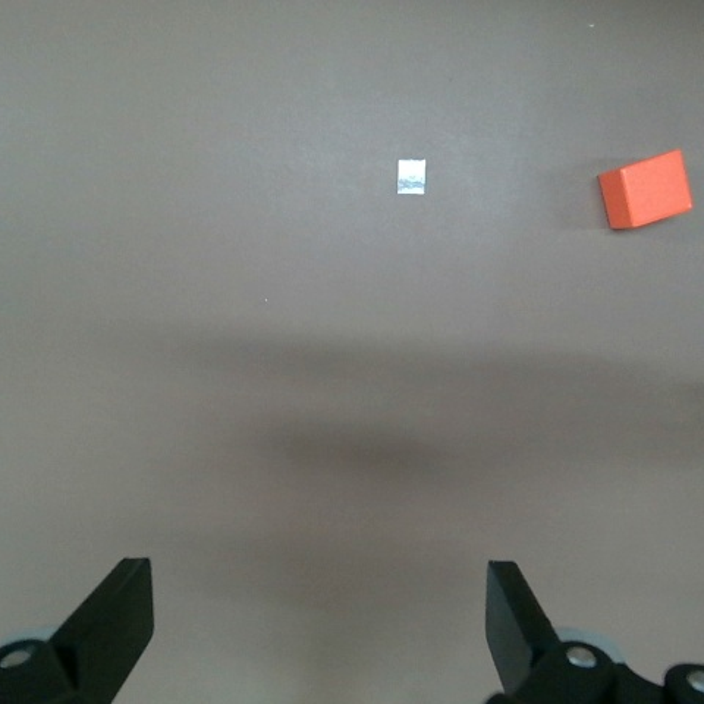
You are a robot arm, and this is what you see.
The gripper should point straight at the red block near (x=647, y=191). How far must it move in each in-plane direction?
24.2 centimeters right / 17.0 centimeters up
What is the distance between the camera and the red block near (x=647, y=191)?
about 45.0 centimeters
